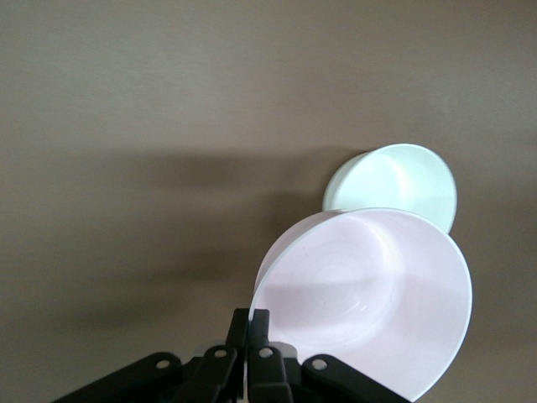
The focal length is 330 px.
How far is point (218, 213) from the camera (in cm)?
28.6
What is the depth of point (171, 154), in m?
0.263
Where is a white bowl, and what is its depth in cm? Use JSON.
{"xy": [394, 185], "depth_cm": 31.1}
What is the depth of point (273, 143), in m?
0.280
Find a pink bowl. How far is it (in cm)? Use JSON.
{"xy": [369, 303], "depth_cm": 20.9}
